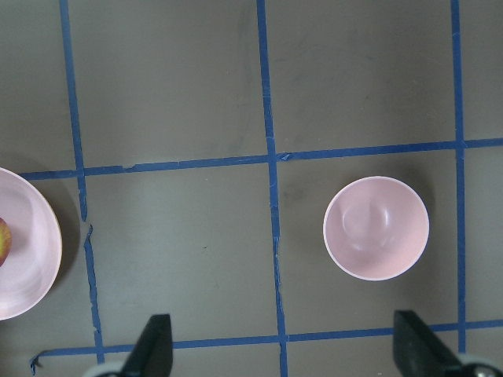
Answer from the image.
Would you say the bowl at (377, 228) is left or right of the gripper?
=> The answer is right.
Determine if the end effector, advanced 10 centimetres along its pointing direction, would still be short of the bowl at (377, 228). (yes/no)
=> yes
